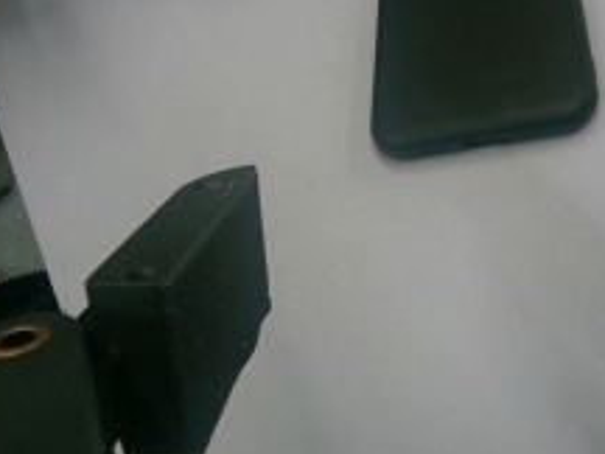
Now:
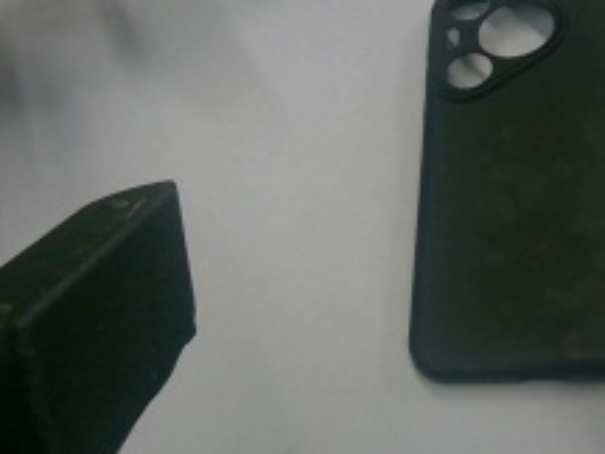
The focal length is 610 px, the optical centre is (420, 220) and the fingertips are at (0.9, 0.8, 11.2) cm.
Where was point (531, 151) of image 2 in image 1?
out of view
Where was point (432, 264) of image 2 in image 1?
[389, 66]
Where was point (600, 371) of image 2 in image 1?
[534, 127]
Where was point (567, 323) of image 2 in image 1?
[503, 90]
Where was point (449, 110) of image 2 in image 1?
out of view
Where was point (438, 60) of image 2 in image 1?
out of view
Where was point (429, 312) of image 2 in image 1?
[389, 99]
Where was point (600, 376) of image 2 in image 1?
[535, 134]
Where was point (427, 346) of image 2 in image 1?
[387, 124]
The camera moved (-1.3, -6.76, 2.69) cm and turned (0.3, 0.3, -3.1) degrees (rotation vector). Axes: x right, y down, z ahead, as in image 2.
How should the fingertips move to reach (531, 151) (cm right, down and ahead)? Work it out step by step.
Same point in image 1: out of view, so can't triangulate
Depth by eye ≈ 20.0 cm
Right of the camera = (x - centre x) * depth / focal length = (531 - 420) * 20.0 / 610 = 3.6 cm
Down from the camera = (y - centre y) * depth / focal length = (151 - 220) * 20.0 / 610 = -2.3 cm
Offset = (right, down, depth) - fingertips = (3.6, -2.3, 20.0) - (0.9, 0.8, 11.2) = (2.7, -3.1, 8.8) cm
If I closed now, would that point be between the fingertips? no
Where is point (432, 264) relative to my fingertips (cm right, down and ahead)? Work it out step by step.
Same point in image 1: (389, 66)
Lens distortion: small
With the camera's turn undone = (389, 66) rotated by (-0.3, -0.3, 3.1) degrees = (394, 68)
Shift in y = 68 - 264 = -196 px
Pixels from centre = 68 - 220 = -152 px
Depth = (focal length * move down - pixels from centre * move ahead) / shift = (610 * (-6.76) - (-152) * 2.69) / (-196) = (-4123.6 - (-408.88)) / (-196) = -3714.72 / (-196) = 19.0 cm
Right of the camera = (x - centre x) * depth / focal length = (432 - 420) * 19.0 / 610 = 0.4 cm
Down from the camera = (y - centre y) * depth / focal length = (264 - 220) * 19.0 / 610 = 1.4 cm
Offset = (right, down, depth) - fingertips = (0.4, 1.4, 19.0) - (0.9, 0.8, 11.2) = (-0.5, 0.6, 7.8) cm
If I closed now, would that point be between the fingertips? no
